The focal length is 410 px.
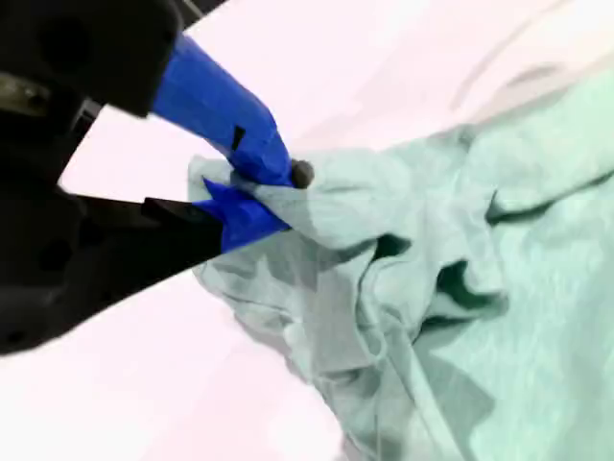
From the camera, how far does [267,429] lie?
0.550ft

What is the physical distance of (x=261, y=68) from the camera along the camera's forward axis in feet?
1.00

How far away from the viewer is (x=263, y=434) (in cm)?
16.8

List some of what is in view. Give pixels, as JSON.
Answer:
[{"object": "tshirt", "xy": [480, 289]}]
